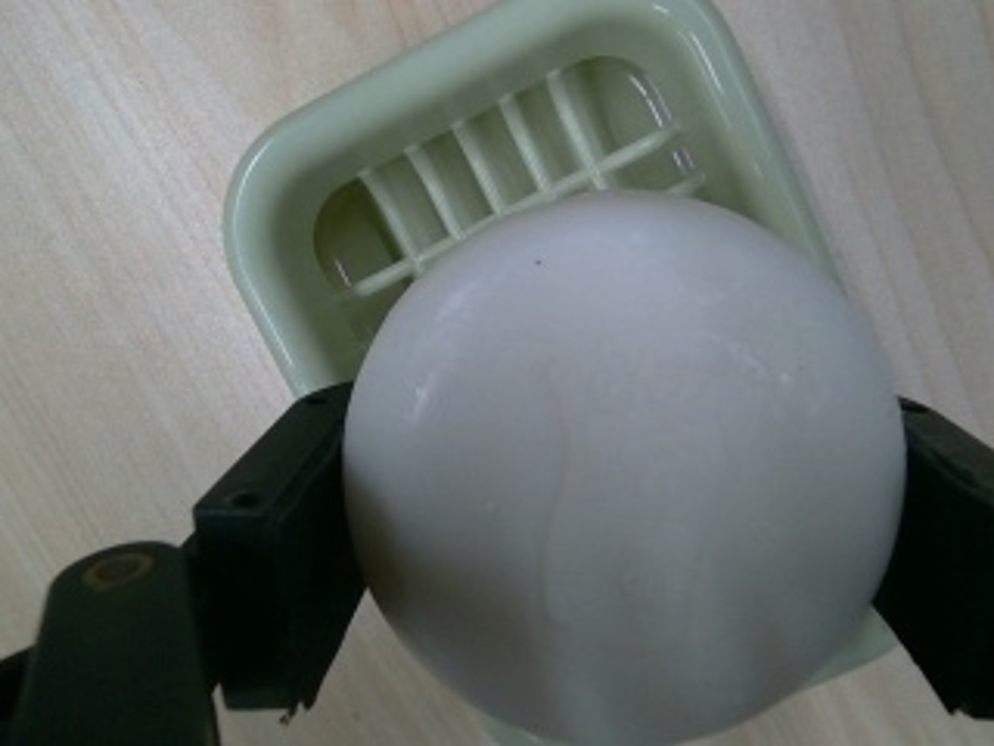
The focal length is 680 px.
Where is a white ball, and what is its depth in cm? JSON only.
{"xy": [625, 430], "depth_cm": 6.7}
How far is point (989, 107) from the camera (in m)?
0.129
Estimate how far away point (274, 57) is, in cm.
12.9
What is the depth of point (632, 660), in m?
0.070
